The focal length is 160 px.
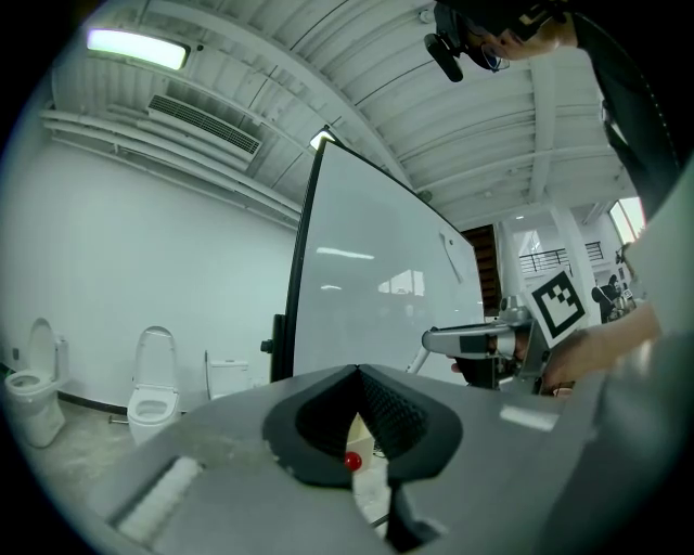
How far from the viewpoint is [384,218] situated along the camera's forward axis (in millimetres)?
498

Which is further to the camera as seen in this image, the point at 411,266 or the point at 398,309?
the point at 411,266

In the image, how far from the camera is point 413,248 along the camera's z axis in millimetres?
550

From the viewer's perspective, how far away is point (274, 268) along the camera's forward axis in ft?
6.564

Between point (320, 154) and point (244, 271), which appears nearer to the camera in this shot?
point (320, 154)

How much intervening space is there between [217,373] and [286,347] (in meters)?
1.868

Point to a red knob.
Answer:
[352, 461]

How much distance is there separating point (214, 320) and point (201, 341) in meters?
0.280

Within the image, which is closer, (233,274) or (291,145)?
(291,145)

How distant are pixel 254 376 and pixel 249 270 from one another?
1.272 meters

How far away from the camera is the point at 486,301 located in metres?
2.811

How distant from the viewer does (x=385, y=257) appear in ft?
1.506

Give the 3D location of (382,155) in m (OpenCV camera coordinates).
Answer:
(0.316, -1.194, 1.338)

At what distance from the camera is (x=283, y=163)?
1600mm

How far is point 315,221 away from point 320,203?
5.9cm

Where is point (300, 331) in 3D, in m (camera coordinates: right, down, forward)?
(-0.091, 0.098, 0.294)

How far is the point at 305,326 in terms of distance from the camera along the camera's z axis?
0.300 meters

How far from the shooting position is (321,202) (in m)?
0.381
